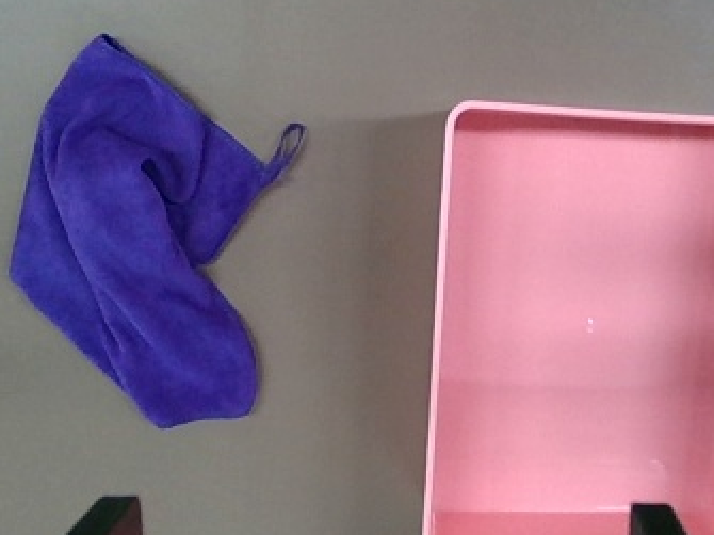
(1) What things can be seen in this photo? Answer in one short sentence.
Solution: A bluish-purple cloth with a hanging loop, a pink open container, and two dark gripper tips are seen over a grey surface.
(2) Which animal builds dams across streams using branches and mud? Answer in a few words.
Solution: The beaver.
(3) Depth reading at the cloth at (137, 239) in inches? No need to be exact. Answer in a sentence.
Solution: It's about 22 inches away.
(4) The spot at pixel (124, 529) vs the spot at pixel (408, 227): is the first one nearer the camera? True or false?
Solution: true
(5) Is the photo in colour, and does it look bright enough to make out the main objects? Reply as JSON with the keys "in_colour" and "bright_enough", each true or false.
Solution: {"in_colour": true, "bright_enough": true}
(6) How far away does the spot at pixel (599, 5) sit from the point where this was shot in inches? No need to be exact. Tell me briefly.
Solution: Approximately 21 inches.
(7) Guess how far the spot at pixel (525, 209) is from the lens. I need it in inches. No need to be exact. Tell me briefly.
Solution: 22 inches, roughly.
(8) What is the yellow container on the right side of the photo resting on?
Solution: The container on the right is pink, not yellow, and it rests on a plain grey surface.
